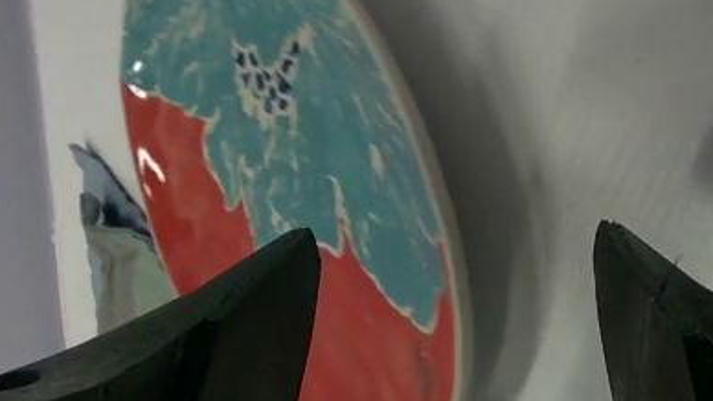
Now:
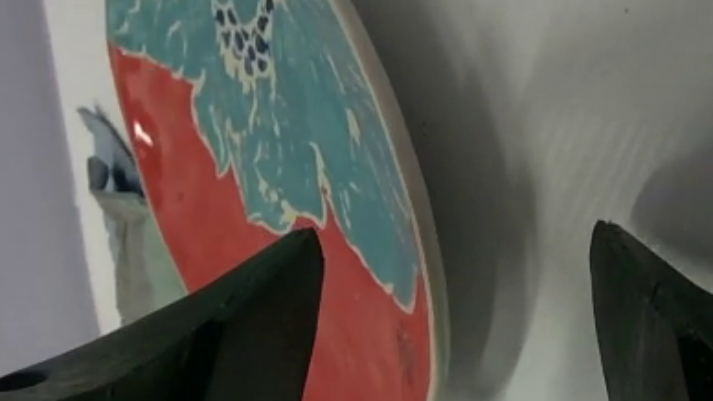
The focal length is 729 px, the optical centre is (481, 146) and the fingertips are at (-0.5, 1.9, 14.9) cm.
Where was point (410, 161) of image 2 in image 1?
[441, 192]
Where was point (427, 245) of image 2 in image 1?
[456, 269]
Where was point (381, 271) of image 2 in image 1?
[398, 295]
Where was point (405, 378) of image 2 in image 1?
[421, 397]
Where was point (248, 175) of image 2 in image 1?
[260, 208]
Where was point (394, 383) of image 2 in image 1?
out of view
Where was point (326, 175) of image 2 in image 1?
[344, 207]
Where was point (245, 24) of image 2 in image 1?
[267, 66]
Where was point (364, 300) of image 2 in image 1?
[378, 323]
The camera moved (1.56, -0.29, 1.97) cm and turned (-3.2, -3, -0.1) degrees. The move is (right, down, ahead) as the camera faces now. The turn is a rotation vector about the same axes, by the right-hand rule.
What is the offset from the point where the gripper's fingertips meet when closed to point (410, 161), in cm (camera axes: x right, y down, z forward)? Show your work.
In image 1: (441, 192)
Lens distortion: small
Without the rotation = (441, 192) rotated by (3.2, 3, 0.1) degrees = (479, 151)
Parallax in x = 479 - 410 = 69 px
Pixels from centre = 479 - 481 = -2 px
Depth = (focal length * move right - pixels from centre * move ahead) / parallax = (729 * 1.56 - (-2) * 1.97) / 69 = (1137.24 - (-3.94)) / 69 = 1141.18 / 69 = 16.5 cm
Right of the camera = (x - centre x) * depth / focal length = (410 - 481) * 16.5 / 729 = -1.6 cm
Down from the camera = (y - centre y) * depth / focal length = (161 - 146) * 16.5 / 729 = 0.3 cm
Offset = (right, down, depth) - fingertips = (-1.6, 0.3, 16.5) - (-0.5, 1.9, 14.9) = (-1.1, -1.6, 1.6) cm
Is that point where the fingertips would close? no
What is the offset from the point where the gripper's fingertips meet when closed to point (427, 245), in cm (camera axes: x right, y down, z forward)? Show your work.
In image 1: (456, 269)
Lens distortion: small
Without the rotation = (456, 269) rotated by (3.2, 3, 0.1) degrees = (494, 227)
Parallax in x = 494 - 427 = 67 px
Pixels from centre = 494 - 481 = 13 px
Depth = (focal length * move right - pixels from centre * move ahead) / parallax = (729 * 1.56 - 13 * 1.97) / 67 = (1137.24 - 25.61) / 67 = 1111.63 / 67 = 16.6 cm
Right of the camera = (x - centre x) * depth / focal length = (427 - 481) * 16.6 / 729 = -1.2 cm
Down from the camera = (y - centre y) * depth / focal length = (245 - 146) * 16.6 / 729 = 2.3 cm
Offset = (right, down, depth) - fingertips = (-1.2, 2.3, 16.6) - (-0.5, 1.9, 14.9) = (-0.7, 0.4, 1.7) cm
Is that point where the fingertips would close? maybe
